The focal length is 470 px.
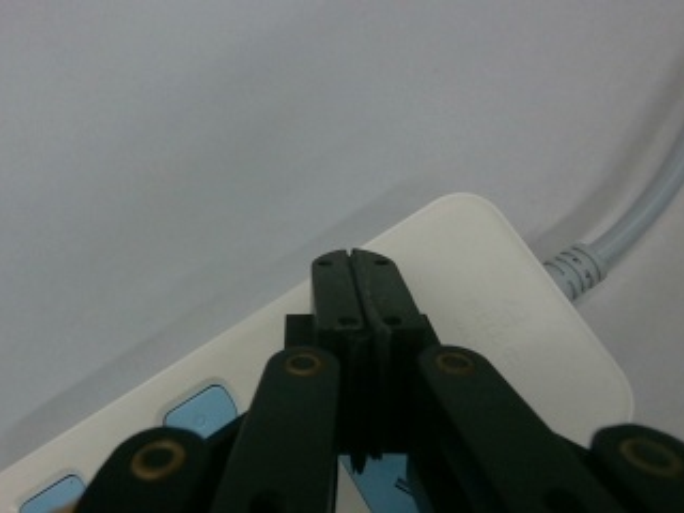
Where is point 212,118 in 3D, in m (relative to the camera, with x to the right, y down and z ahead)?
(-0.046, -0.049, 0.163)

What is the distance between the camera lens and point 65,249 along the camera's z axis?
0.15 m

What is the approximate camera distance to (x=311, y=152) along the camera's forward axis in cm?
16.0

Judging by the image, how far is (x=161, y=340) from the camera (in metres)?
0.15

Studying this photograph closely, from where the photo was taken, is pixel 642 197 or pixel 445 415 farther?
pixel 642 197

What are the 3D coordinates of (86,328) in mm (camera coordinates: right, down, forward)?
(-85, 24, 148)

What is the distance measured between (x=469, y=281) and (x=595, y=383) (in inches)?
1.53

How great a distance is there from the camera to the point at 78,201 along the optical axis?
0.16 meters

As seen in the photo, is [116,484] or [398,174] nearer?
[116,484]

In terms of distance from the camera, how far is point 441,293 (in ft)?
0.40

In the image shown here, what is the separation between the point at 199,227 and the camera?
6.10 inches

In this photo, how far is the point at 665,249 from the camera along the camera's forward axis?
0.495 feet

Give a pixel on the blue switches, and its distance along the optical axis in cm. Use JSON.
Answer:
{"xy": [204, 413], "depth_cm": 11.4}

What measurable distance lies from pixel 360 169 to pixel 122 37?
106mm

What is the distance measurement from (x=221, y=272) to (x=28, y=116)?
0.318ft

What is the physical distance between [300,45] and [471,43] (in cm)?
6.1

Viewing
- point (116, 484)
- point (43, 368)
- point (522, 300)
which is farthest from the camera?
point (43, 368)

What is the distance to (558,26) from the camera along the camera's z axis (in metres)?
0.17
